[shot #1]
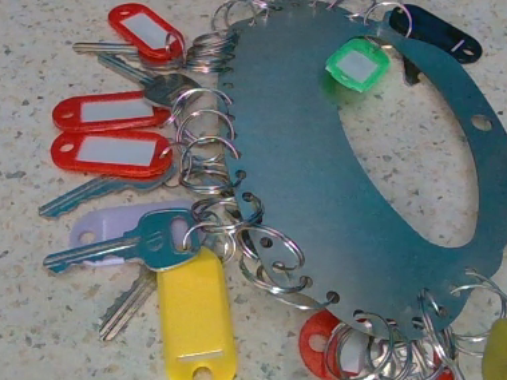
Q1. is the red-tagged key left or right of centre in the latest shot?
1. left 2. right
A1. 1

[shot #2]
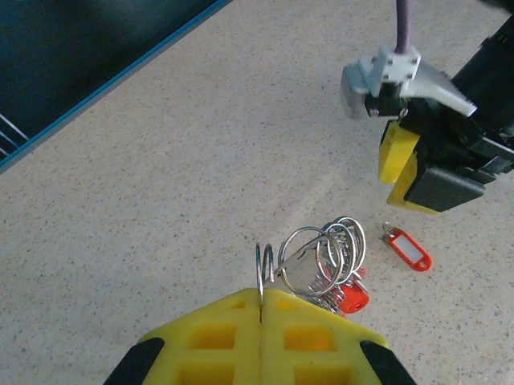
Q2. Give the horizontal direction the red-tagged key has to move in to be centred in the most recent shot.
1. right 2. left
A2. 2

